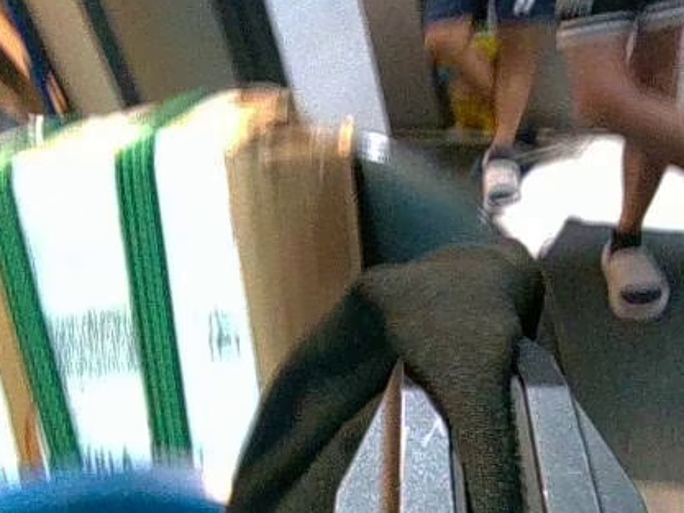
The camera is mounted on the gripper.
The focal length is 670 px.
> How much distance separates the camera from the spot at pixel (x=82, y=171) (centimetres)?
24.0 centimetres.
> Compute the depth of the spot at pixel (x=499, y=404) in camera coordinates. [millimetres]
80 millimetres.
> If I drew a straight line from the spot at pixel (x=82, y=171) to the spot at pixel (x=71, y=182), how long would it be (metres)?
0.006 metres.
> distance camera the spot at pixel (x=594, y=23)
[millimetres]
948 millimetres.
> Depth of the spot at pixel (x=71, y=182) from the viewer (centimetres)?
24.1 centimetres.
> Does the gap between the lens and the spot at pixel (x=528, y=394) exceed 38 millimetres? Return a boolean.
True
